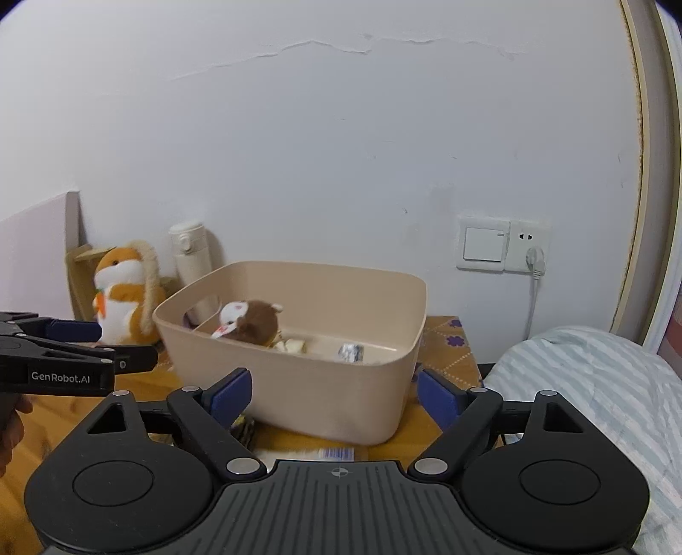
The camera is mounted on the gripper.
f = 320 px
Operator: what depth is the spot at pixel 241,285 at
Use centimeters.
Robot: 48.5 centimeters
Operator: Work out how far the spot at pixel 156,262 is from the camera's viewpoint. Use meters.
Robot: 0.437 meters
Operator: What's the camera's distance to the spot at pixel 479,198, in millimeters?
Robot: 458 millimeters
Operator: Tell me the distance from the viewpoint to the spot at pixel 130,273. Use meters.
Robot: 0.423 meters
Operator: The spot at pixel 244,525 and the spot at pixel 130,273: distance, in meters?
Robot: 0.502 meters
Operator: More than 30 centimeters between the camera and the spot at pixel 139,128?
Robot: yes
